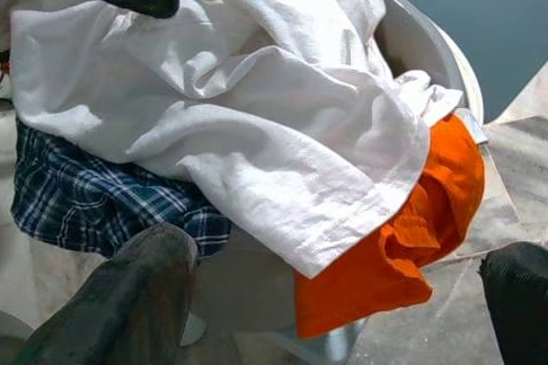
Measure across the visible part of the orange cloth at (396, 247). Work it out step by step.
Actual size ≈ 16.9 cm
Edges: (312, 336), (482, 158)
Size in the image = √((482 − 312)² + (336 − 158)²) = 246 px
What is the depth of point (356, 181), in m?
0.26
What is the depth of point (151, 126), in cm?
26.4
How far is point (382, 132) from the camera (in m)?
0.26
